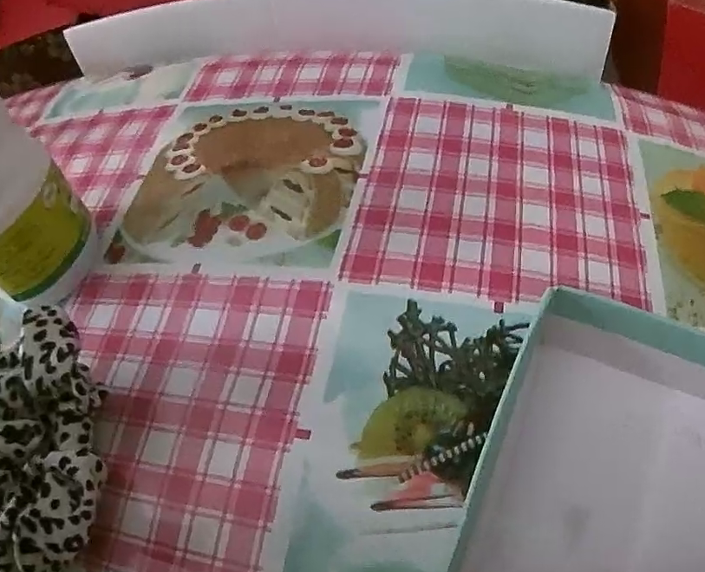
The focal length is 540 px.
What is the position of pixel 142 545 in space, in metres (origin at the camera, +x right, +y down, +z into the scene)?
(-0.070, 0.080, 0.148)

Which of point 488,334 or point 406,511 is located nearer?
point 406,511

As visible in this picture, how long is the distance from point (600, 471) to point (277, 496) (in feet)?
0.335

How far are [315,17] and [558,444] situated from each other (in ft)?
0.992

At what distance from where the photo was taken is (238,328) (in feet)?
0.643

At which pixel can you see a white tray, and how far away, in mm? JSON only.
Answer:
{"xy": [623, 482], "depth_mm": 142}

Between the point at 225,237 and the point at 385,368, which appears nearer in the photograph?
the point at 385,368

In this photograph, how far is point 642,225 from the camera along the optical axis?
0.679 feet

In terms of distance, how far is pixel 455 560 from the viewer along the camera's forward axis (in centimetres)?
11.5

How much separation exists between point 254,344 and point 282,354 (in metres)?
0.012

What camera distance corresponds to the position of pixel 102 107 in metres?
0.309

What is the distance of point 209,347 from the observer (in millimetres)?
193

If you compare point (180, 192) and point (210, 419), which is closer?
point (210, 419)

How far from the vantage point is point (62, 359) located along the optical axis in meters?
0.151

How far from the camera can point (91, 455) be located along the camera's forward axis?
0.500 feet

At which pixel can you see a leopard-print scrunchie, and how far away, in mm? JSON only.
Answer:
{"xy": [38, 442], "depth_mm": 154}

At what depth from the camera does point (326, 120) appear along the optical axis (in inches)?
10.38

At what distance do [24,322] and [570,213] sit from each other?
21.2 cm

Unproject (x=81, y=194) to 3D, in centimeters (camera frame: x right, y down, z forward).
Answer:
(-14.4, -5.7, 26.1)

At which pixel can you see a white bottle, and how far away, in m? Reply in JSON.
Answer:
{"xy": [3, 208], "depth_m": 0.173}

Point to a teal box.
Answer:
(537, 373)
